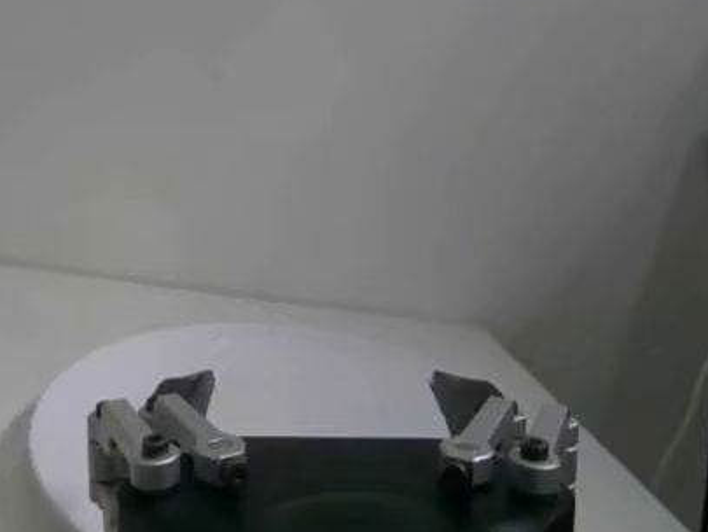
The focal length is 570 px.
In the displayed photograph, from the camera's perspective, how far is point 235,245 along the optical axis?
26.09 inches

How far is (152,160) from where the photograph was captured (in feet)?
2.051

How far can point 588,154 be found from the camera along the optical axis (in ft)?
2.279

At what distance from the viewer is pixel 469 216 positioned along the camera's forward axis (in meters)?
0.693

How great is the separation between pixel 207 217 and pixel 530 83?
39.9 cm

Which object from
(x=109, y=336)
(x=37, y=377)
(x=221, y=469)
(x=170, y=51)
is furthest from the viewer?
(x=170, y=51)

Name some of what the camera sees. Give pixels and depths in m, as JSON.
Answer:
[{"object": "white plate", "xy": [259, 378], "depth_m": 0.456}]

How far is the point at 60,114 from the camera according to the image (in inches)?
23.63

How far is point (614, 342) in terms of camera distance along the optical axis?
30.09 inches

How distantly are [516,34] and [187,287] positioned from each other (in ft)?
1.548

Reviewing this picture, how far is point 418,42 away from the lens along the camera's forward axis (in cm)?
63.2

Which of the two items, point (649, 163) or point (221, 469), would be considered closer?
point (221, 469)

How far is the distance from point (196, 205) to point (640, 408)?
2.067 feet

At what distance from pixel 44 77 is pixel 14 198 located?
14.0 centimetres

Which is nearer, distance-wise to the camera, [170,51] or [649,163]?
[170,51]

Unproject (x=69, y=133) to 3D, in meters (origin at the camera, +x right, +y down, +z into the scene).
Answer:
(-0.319, -0.147, 0.606)

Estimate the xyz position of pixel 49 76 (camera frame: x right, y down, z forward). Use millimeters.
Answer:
(-335, -209, 592)

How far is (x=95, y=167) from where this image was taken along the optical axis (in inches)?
24.35
